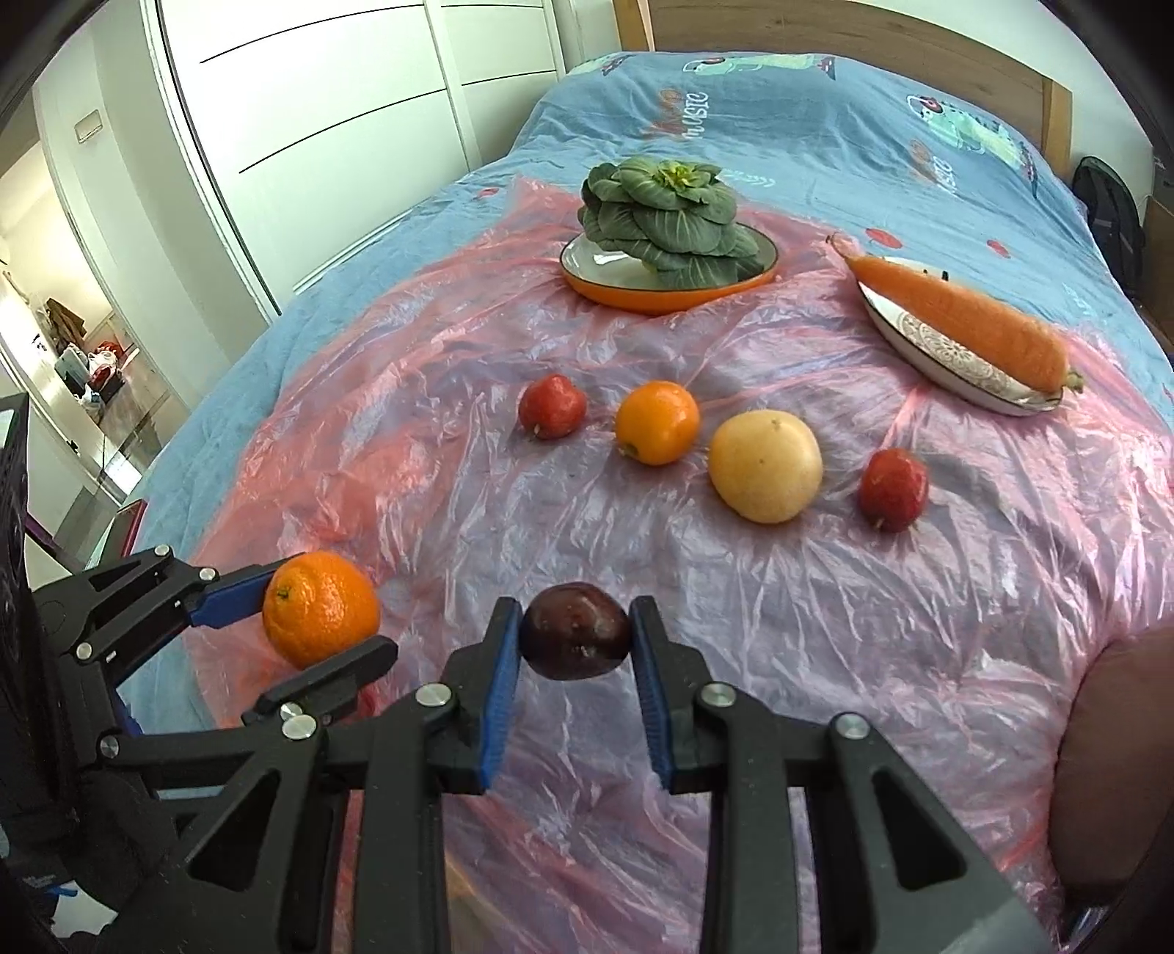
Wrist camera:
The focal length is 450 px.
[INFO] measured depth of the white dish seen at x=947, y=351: 0.207 m
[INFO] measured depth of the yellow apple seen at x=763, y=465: 0.171 m
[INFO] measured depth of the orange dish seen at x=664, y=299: 0.266 m
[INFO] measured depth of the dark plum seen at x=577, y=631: 0.105 m
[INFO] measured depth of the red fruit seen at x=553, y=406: 0.220 m
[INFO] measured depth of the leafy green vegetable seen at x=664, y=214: 0.263 m
